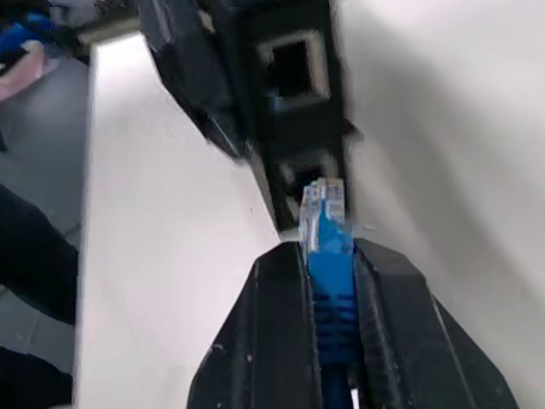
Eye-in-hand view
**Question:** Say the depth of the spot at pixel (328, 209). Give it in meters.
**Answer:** 0.096

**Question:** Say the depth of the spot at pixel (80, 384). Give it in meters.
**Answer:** 0.221

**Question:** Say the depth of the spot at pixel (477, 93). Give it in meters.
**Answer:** 0.236

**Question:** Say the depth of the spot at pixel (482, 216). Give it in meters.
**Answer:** 0.199

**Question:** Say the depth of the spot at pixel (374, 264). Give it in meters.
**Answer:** 0.080

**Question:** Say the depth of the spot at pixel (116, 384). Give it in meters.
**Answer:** 0.214

